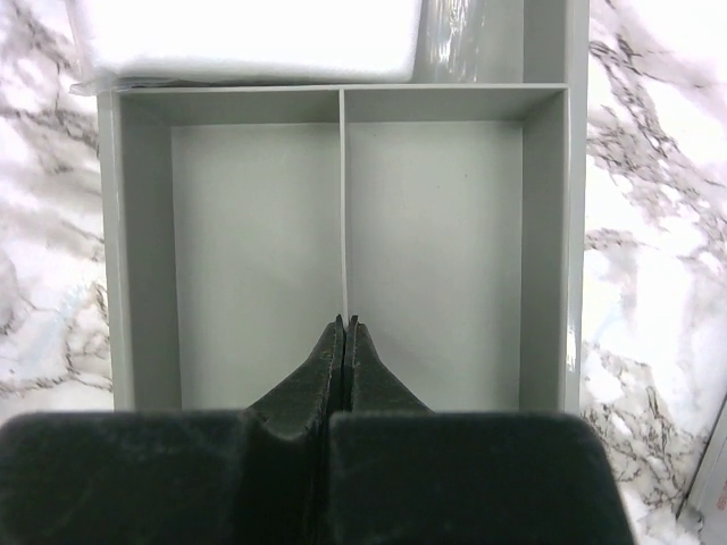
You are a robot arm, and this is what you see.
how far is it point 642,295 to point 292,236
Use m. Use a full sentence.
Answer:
The direct distance between point 642,295 and point 292,236 works out to 0.207 m.
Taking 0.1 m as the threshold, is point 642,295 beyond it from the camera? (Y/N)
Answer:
Y
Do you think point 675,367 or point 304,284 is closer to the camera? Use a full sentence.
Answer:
Between point 675,367 and point 304,284, the one more in the foreground is point 304,284.
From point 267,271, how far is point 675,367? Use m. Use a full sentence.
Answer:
In the real scene, point 267,271 and point 675,367 are separated by 0.245 m, point to point.
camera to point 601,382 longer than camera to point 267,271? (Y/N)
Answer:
Y
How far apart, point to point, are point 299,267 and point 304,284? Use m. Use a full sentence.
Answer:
The estimated distance from point 304,284 to point 299,267 is 0.007 m.
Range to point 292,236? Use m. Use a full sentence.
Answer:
Point 292,236 is at a depth of 0.165 m.
